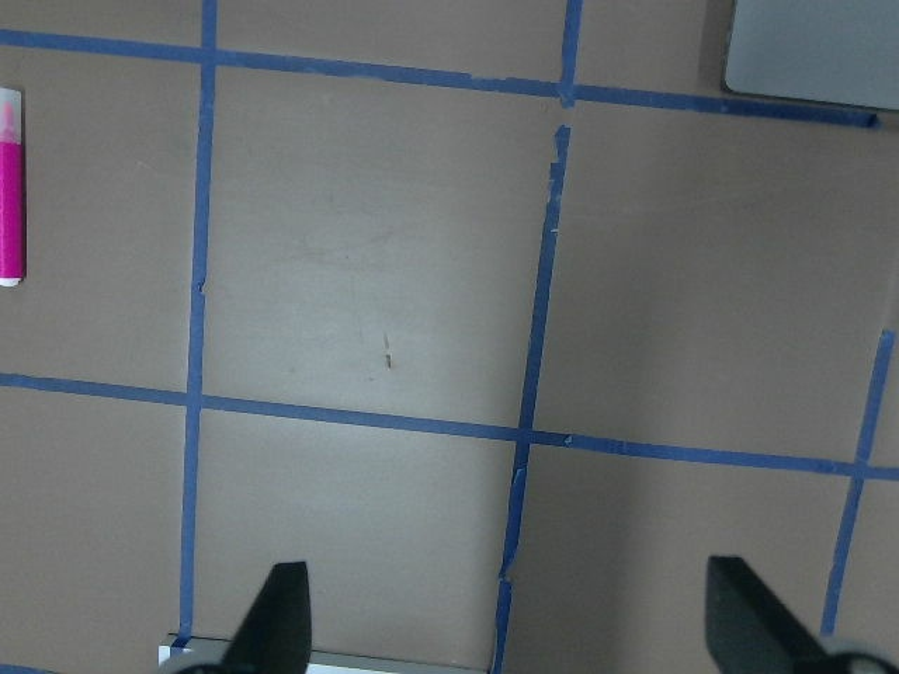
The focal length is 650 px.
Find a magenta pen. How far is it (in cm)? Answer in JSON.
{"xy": [10, 98], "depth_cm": 43.9}
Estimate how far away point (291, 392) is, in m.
0.472
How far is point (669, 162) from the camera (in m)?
0.437
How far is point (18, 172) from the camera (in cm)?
44.8
